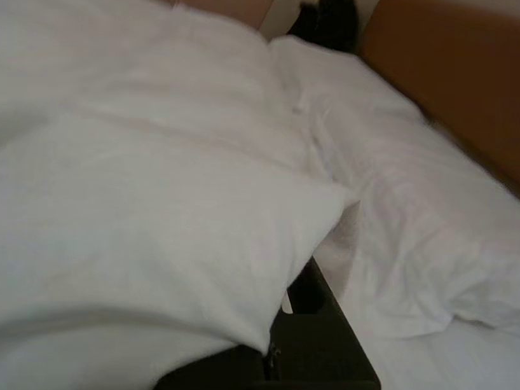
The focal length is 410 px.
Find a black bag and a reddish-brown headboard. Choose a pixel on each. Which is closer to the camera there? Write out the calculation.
Black bag: pixel (328, 13), depth ≈ 190.1 cm
Reddish-brown headboard: pixel (508, 95), depth ≈ 93.0 cm
Comparison: 93.0 < 190.1
Answer: reddish-brown headboard
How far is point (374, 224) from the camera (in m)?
0.673
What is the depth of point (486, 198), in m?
0.755
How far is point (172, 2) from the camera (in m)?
2.349
